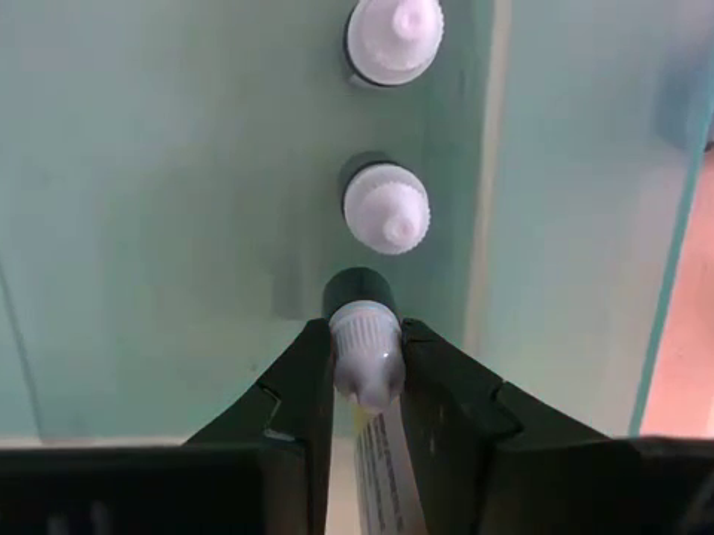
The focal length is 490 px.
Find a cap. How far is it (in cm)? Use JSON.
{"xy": [384, 195], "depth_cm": 9.0}
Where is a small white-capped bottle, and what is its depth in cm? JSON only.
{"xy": [394, 27], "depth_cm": 8.2}
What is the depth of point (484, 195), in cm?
13.4
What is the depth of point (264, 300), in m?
0.143
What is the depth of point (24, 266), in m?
0.138
